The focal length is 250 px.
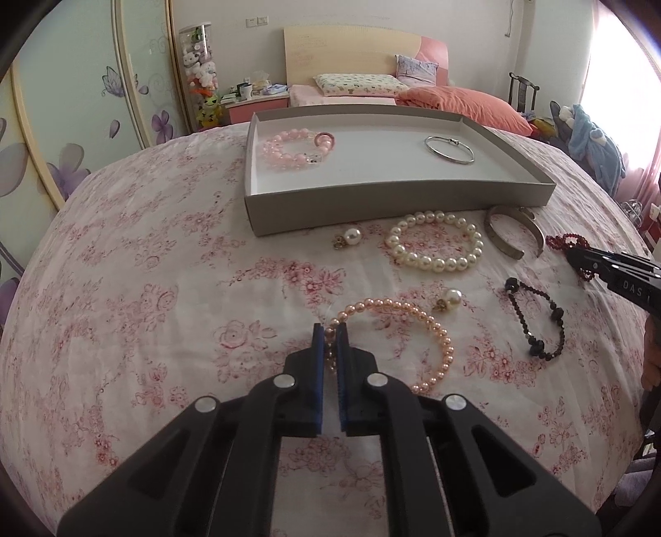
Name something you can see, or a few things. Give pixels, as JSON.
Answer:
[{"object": "pink pearl bracelet", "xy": [433, 327]}]

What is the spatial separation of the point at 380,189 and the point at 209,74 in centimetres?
203.0

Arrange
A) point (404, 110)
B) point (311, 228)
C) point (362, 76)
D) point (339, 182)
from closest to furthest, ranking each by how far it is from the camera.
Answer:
point (311, 228) < point (339, 182) < point (404, 110) < point (362, 76)

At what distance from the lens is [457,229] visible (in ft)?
0.607

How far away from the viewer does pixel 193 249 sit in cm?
16.8

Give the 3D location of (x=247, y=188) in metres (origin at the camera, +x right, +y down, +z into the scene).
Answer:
(-0.055, -0.054, 0.158)

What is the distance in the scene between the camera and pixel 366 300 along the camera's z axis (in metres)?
0.138

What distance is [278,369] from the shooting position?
4.62 inches

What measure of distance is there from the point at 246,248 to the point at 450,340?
142 millimetres

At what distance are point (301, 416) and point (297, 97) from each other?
1827 mm

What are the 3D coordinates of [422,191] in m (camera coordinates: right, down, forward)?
(0.067, -0.057, 0.169)

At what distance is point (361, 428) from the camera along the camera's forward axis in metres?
0.061

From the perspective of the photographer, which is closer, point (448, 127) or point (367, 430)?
point (367, 430)

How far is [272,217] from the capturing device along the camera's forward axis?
0.162 m

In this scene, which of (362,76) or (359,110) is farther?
(362,76)

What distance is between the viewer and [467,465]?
0.038 meters

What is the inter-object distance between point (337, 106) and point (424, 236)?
231mm

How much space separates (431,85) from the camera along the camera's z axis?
5.351ft
